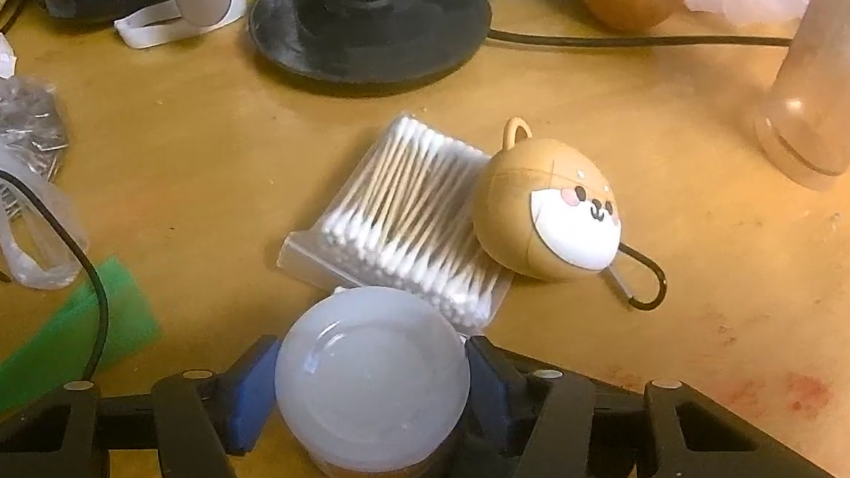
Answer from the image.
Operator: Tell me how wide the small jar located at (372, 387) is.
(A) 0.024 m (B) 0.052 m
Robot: B
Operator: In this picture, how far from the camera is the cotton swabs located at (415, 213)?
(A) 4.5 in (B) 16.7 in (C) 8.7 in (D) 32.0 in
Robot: C
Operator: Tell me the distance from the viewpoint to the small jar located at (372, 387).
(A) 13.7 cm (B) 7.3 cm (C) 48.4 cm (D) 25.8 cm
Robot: A
